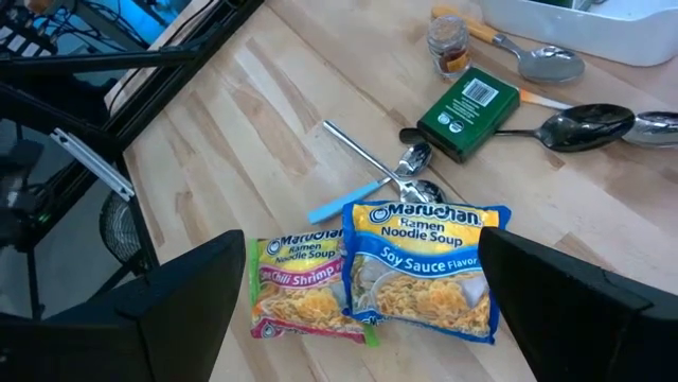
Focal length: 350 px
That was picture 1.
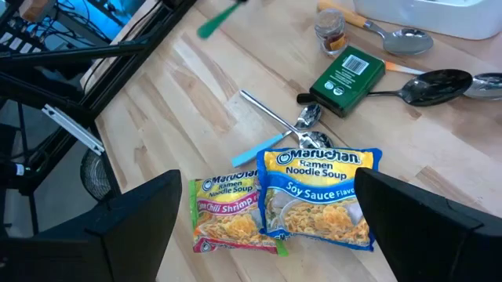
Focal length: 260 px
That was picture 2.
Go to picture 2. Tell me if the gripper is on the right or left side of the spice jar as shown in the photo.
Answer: left
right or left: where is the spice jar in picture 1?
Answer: right
